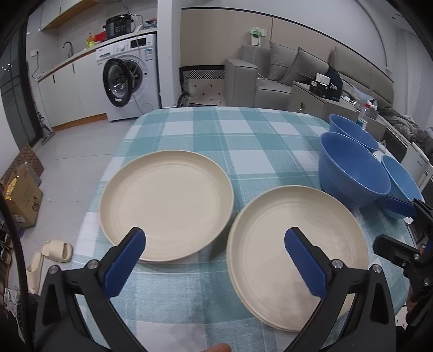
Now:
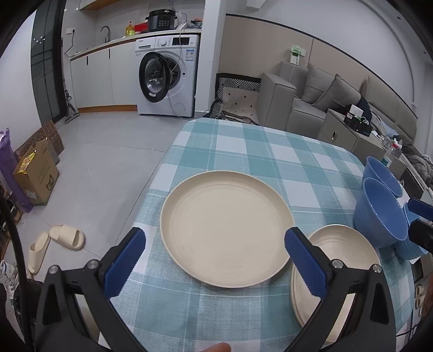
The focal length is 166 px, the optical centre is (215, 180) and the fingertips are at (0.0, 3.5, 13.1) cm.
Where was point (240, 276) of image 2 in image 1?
[174, 248]
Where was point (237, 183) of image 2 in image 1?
[175, 161]
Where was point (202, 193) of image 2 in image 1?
[142, 176]
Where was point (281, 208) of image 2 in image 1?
[220, 177]
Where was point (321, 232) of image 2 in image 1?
[269, 195]
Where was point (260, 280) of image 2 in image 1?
[194, 250]
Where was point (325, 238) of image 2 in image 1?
[278, 202]
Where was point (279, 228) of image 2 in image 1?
[219, 197]
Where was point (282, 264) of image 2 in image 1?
[217, 231]
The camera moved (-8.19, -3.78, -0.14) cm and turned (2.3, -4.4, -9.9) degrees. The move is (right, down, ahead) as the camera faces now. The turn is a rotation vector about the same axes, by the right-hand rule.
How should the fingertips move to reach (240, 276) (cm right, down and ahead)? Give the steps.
Same point in image 1: (174, 248)
Lens distortion: too large to triangulate
Depth by eye ≈ 18.7 cm
Right of the camera ≈ 3.3 cm
Down from the camera ≈ 12.4 cm
From the fingertips = (right, down, depth) - fingertips = (3.3, 12.4, 18.7) - (0.0, 3.5, 13.1) = (3.3, 8.9, 5.6) cm
Between the fingers? no
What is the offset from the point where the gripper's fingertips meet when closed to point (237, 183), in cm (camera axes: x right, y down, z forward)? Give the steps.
Same point in image 1: (175, 161)
Lens distortion: small
With the camera's turn undone = (175, 161) rotated by (-2.3, 4.4, 9.9) degrees = (192, 163)
Shift in x = 192 - 237 = -45 px
Pixels from centre = 192 - 215 = -23 px
Depth = (focal length × move right - pixels from centre × move ahead) / shift = (166 × (-8.19) - (-23) × (-0.14)) / (-45) = (-1359.54 - 3.22) / (-45) = -1362.76 / (-45) = 30.3 cm
Right of the camera = (x - centre x) × depth / focal length = (237 - 215) × 30.3 / 166 = 4.0 cm
Down from the camera = (y - centre y) × depth / focal length = (183 - 180) × 30.3 / 166 = 0.5 cm
From the fingertips = (right, down, depth) - fingertips = (4.0, 0.5, 30.3) - (0.0, 3.5, 13.1) = (4.0, -3.0, 17.2) cm
Between the fingers? no
